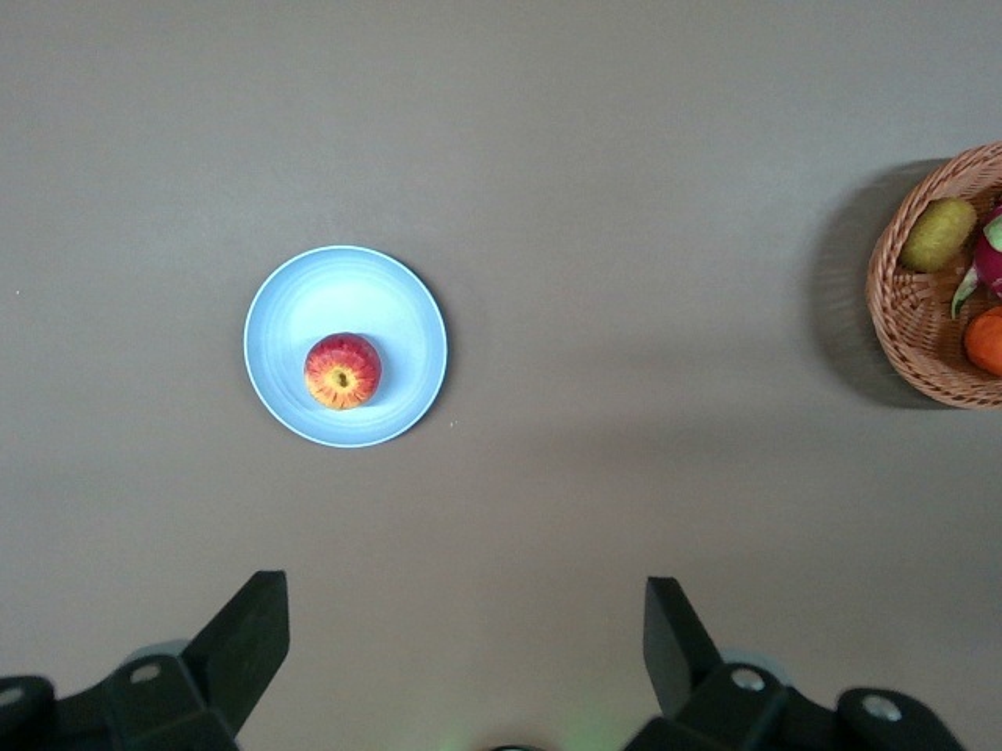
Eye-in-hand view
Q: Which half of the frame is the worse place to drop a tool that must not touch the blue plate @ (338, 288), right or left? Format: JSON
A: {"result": "left"}
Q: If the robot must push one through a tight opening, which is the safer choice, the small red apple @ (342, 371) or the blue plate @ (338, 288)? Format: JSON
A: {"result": "the small red apple"}
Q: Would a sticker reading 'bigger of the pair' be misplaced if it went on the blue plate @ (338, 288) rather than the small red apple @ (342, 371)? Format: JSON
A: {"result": "no"}
